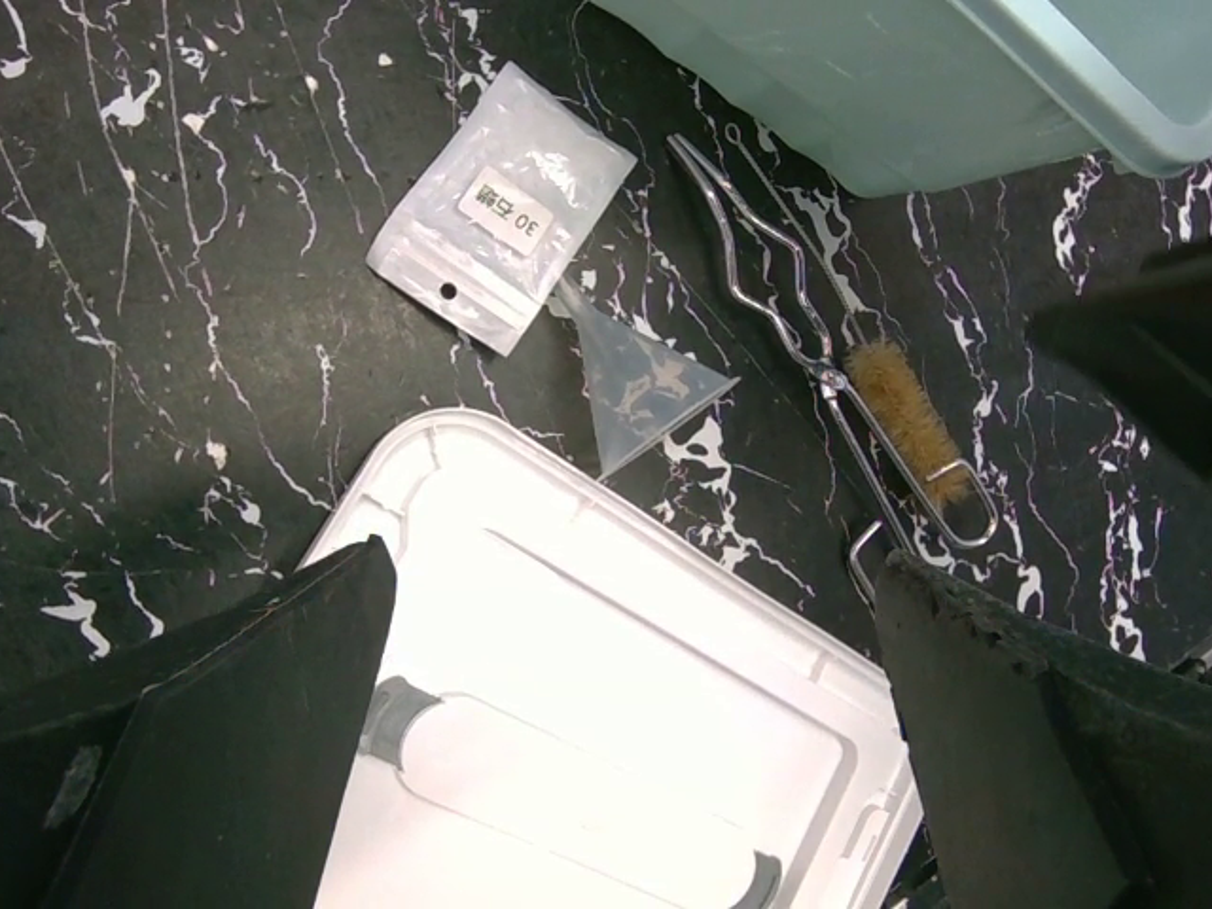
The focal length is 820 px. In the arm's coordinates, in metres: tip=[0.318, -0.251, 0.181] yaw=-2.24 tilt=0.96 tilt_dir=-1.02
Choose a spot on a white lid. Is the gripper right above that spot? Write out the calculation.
White lid: pixel (652, 756)
Spot straight below the gripper: (436, 511)
Offset right in the picture ≈ 0.088 m
Offset up in the picture ≈ -0.101 m
Picture right, in the arm's axes = (cos(yaw), sin(yaw)) = (cos(-2.24), sin(-2.24)) = (-0.620, -0.784)
Picture up, in the arm's axes = (-sin(yaw), cos(yaw)) = (0.784, -0.620)
Move = offset right * picture right + offset up * picture up = 0.088 * (-0.620, -0.784) + (-0.101) * (0.784, -0.620) = (-0.134, -0.006) m
Target = tip + move = (0.318, -0.251) + (-0.134, -0.006) = (0.184, -0.257) m
Length of the move = sqrt((-0.134)^2 + (-0.006)^2) = 0.134 m
Lined up (within 0.02 m)? 0.134 >= 0.02, so no
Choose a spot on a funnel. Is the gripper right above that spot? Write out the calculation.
Funnel: pixel (652, 387)
Spot straight below the gripper: (436, 511)
Offset right in the picture ≈ 0.086 m
Offset up in the picture ≈ 0.048 m
Picture right, in the arm's axes = (cos(yaw), sin(yaw)) = (cos(-2.24), sin(-2.24)) = (-0.620, -0.784)
Picture up, in the arm's axes = (-sin(yaw), cos(yaw)) = (0.784, -0.620)
Move = offset right * picture right + offset up * picture up = 0.086 * (-0.620, -0.784) + 0.048 * (0.784, -0.620) = (-0.016, -0.097) m
Target = tip + move = (0.318, -0.251) + (-0.016, -0.097) = (0.302, -0.348) m
Length of the move = sqrt((-0.016)^2 + (-0.097)^2) = 0.098 m
Lined up (within 0.02 m)? 0.098 >= 0.02, so no
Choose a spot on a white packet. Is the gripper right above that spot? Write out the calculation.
White packet: pixel (497, 216)
Spot straight below the gripper: (436, 511)
Offset right in the picture ≈ 0.019 m
Offset up in the picture ≈ 0.104 m
Picture right, in the arm's axes = (cos(yaw), sin(yaw)) = (cos(-2.24), sin(-2.24)) = (-0.620, -0.784)
Picture up, in the arm's axes = (-sin(yaw), cos(yaw)) = (0.784, -0.620)
Move = offset right * picture right + offset up * picture up = 0.019 * (-0.620, -0.784) + 0.104 * (0.784, -0.620) = (0.070, -0.079) m
Target = tip + move = (0.318, -0.251) + (0.070, -0.079) = (0.388, -0.330) m
Length of the move = sqrt(0.070^2 + (-0.079)^2) = 0.106 m
Lined up (within 0.02 m)? 0.106 >= 0.02, so no
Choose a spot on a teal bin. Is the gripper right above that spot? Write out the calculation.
Teal bin: pixel (925, 93)
Spot straight below the gripper: (436, 511)
Offset right in the picture ≈ 0.141 m
Offset up in the picture ≈ 0.141 m
Picture right, in the arm's axes = (cos(yaw), sin(yaw)) = (cos(-2.24), sin(-2.24)) = (-0.620, -0.784)
Picture up, in the arm's axes = (-sin(yaw), cos(yaw)) = (0.784, -0.620)
Move = offset right * picture right + offset up * picture up = 0.141 * (-0.620, -0.784) + 0.141 * (0.784, -0.620) = (0.023, -0.198) m
Target = tip + move = (0.318, -0.251) + (0.023, -0.198) = (0.341, -0.449) m
Length of the move = sqrt(0.023^2 + (-0.198)^2) = 0.199 m
Lined up (within 0.02 m)? 0.199 >= 0.02, so no
